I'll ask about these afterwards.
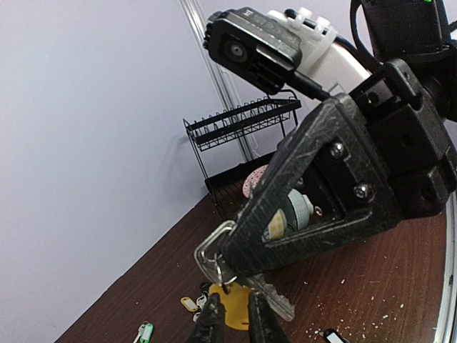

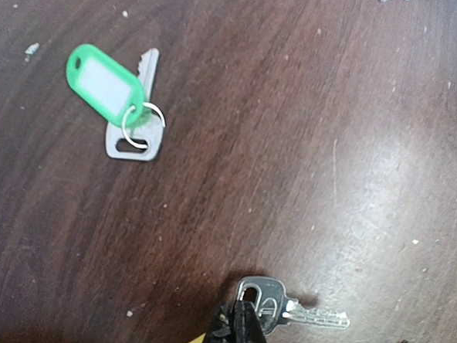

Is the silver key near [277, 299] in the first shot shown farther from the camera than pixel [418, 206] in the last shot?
No.
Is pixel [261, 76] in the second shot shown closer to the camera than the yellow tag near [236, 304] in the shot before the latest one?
No.
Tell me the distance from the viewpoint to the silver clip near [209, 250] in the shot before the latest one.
9.6 cm.
